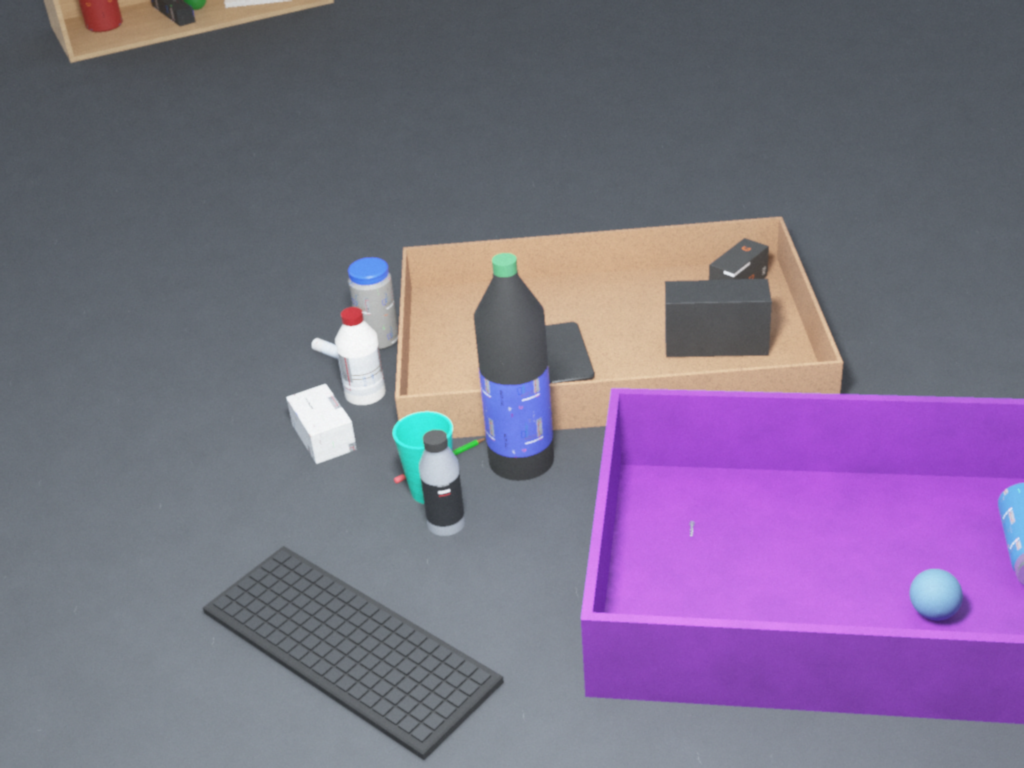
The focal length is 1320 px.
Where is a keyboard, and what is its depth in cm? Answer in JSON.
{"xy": [355, 650], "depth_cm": 148.7}
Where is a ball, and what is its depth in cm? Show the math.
Location: (936, 594)
Opposite edges: (910, 594), (962, 594)
Apparent size = 962 - 910 = 52 px
Real size ≈ 5.5 cm
Distance = focal length × real size / apparent size = 1320 × 5.5 / 52 = 139.6 cm
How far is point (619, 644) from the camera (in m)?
1.375
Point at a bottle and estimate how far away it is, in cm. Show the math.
Location: (441, 485)
Opposite edges: (421, 484), (459, 480)
Apparent size = √((459 - 421)² + (484 - 480)²) = 38 px
Real size ≈ 4.8 cm
Distance = focal length × real size / apparent size = 1320 × 4.8 / 38 = 166.7 cm
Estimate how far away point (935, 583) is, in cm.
145.2
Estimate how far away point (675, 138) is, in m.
2.501
